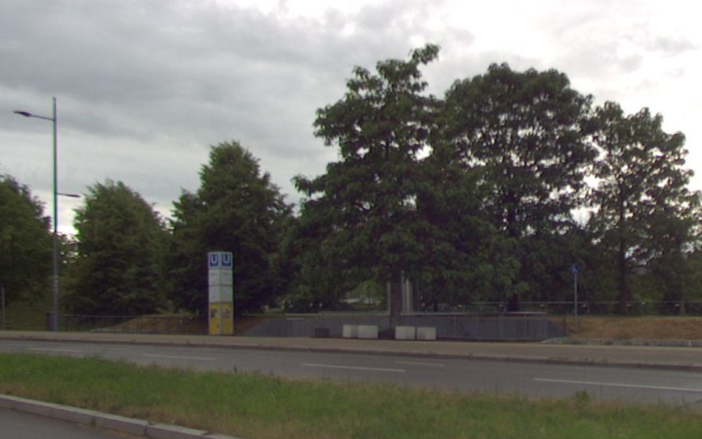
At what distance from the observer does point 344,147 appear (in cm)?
3357

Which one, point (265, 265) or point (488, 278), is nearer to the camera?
point (488, 278)

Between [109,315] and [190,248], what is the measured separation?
14376 millimetres

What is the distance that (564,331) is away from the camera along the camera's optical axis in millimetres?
33201

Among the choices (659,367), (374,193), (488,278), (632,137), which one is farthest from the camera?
(632,137)

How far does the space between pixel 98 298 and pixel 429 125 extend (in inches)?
1038

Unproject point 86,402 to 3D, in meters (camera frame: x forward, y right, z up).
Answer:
(10.58, -3.29, -2.26)

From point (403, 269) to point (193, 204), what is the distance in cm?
1506

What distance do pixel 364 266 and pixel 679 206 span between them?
100 ft

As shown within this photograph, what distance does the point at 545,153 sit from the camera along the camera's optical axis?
138 ft

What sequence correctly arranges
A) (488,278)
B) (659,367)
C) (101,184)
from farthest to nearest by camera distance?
(101,184) > (488,278) > (659,367)

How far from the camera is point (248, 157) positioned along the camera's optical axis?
41632mm

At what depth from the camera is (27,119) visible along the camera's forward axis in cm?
3760

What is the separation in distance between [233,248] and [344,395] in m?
29.6

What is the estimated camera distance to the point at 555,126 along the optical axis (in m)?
41.5

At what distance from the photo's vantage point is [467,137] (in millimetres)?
41936

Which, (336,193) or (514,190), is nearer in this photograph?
(336,193)

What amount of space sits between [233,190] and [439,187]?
14.0 metres

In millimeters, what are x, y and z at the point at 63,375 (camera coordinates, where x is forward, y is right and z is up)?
(13595, -4569, -2469)

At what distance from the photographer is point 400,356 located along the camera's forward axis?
20008 mm

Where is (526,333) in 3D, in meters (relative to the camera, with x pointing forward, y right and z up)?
(34.70, 7.78, -4.89)

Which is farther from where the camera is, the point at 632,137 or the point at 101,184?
the point at 101,184

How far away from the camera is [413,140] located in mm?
31847
